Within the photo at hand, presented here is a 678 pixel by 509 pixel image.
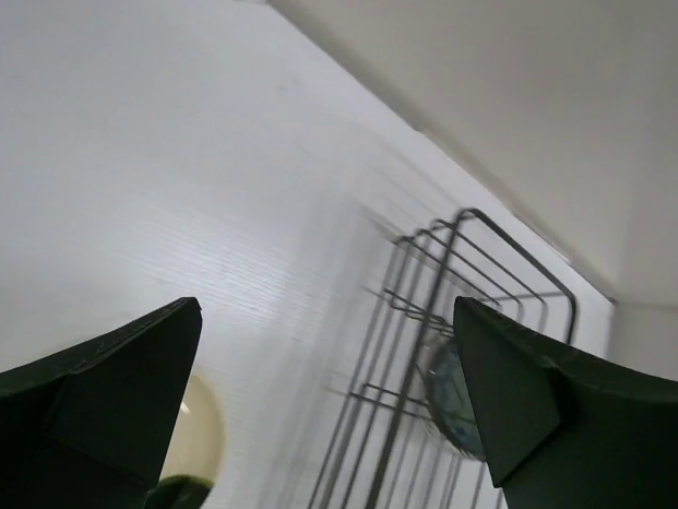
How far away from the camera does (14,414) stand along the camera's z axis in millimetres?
67

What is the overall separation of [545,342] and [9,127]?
1.078ft

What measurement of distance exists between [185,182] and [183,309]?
0.227m

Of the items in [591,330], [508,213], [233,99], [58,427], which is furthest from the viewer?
[591,330]

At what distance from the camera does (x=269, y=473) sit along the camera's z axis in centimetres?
38.3

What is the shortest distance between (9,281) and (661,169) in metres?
0.584

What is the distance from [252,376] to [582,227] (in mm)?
521

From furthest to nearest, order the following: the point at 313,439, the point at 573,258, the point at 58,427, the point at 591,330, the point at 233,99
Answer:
the point at 591,330 → the point at 573,258 → the point at 313,439 → the point at 233,99 → the point at 58,427

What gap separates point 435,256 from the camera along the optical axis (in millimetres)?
517

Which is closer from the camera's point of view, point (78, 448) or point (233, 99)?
point (78, 448)

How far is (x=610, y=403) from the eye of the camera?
63 millimetres

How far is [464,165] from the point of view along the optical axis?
0.551 meters

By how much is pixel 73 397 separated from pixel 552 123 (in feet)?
1.531

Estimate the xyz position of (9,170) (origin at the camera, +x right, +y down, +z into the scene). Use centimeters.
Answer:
(-21.1, -5.4, 27.2)

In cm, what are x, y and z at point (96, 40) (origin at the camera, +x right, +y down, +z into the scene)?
(-17.2, -15.2, 30.2)

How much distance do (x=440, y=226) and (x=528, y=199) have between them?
17.1 cm

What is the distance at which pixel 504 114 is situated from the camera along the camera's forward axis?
43.8cm

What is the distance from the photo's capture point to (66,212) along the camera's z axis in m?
0.291

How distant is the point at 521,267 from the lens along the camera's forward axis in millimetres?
637

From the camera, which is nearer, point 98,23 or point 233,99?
point 98,23

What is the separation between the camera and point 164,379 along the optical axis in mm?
121

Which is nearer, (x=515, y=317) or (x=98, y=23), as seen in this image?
(x=98, y=23)

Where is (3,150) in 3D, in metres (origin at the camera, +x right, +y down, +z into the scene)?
(-0.214, -0.066, 0.271)
